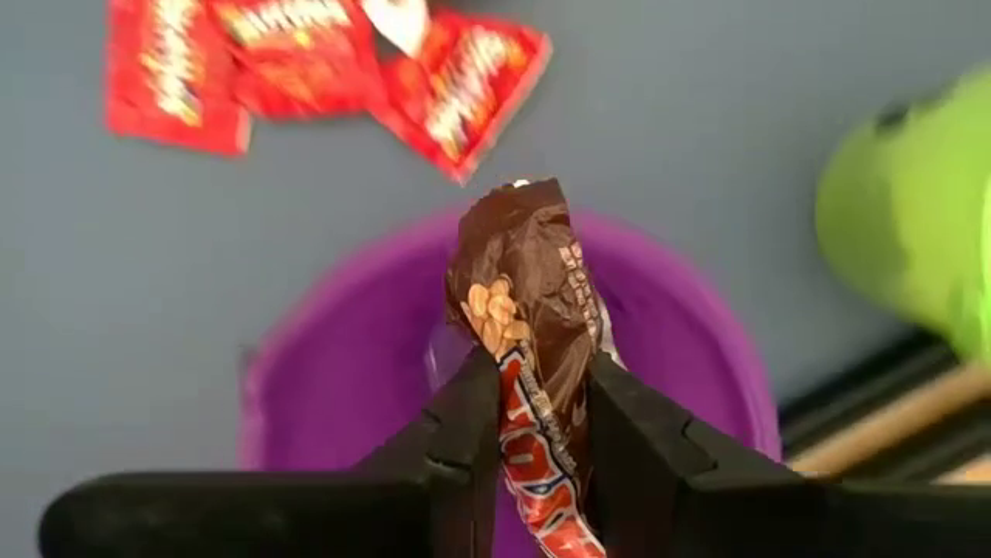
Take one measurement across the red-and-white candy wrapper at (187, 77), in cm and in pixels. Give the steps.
Actual size ≈ 6.5 cm
Edge pixels: (109, 77), (233, 77)
Apparent size = 233 - 109 = 124 px
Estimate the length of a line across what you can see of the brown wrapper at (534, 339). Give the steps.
Actual size ≈ 6.4 cm
Edge pixels: (486, 197), (586, 493)
Apparent size = sqrt((586 - 486)^2 + (493 - 197)^2) = 312 px
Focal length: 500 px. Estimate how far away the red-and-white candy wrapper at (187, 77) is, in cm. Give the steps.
Depth = focal length * actual size / apparent size = 500 * 6.5 / 124 = 26.2 cm
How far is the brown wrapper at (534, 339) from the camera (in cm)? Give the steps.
Depth = focal length * actual size / apparent size = 500 * 6.4 / 312 = 10.3 cm
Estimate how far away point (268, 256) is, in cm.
27.3
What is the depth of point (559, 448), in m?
0.092
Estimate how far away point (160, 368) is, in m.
0.282
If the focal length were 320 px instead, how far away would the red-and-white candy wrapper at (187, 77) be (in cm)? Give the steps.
Depth = focal length * actual size / apparent size = 320 * 6.5 / 124 = 16.8 cm
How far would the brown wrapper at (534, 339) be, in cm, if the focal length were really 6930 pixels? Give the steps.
Depth = focal length * actual size / apparent size = 6930 * 6.4 / 312 = 142.2 cm
